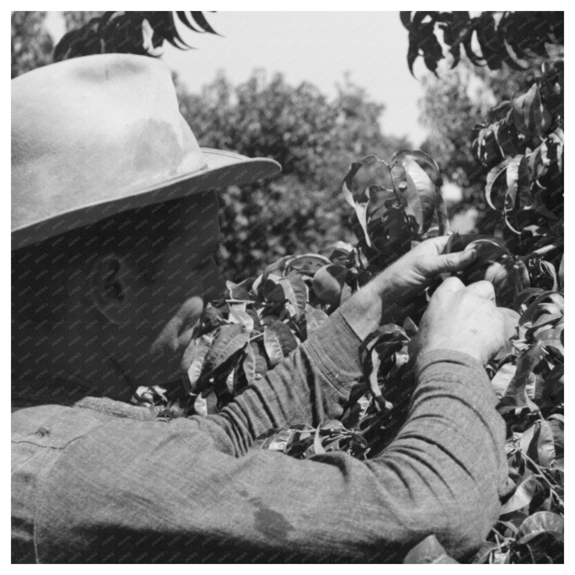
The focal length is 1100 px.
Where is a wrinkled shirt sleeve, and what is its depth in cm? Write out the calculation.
Pixel: (271, 488)
Edge pixels: (13, 502), (502, 447)
Span in pixels = √((502 - 13)² + (502 - 447)²) = 492 px
Physical span ≈ 43.1 cm
Depth = focal length · physical span / span in pixels = 1100 · 43.1 / 492 = 96.4 cm
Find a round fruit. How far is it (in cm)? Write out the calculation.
Pixel: (497, 270)
Edge pixels: (467, 244), (519, 291)
Span in pixels = √((519 - 467)² + (291 - 244)²) = 70 px
Physical span ≈ 7.3 cm
Depth = focal length · physical span / span in pixels = 1100 · 7.3 / 70 = 114.7 cm
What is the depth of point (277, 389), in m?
1.239
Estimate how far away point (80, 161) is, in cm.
107.0
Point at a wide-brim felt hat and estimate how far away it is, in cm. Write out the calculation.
Pixel: (105, 146)
Edge pixels: (11, 148), (276, 162)
Span in pixels = √((276 - 11)² + (162 - 148)²) = 265 px
Physical span ≈ 26.1 cm
Depth = focal length · physical span / span in pixels = 1100 · 26.1 / 265 = 108.3 cm
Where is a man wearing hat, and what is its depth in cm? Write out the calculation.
Pixel: (139, 330)
Edge pixels: (15, 185), (463, 554)
Span in pixels = √((463 - 15)² + (554 - 185)²) = 580 px
Physical span ≈ 56.2 cm
Depth = focal length · physical span / span in pixels = 1100 · 56.2 / 580 = 106.6 cm
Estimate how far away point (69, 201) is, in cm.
106.2
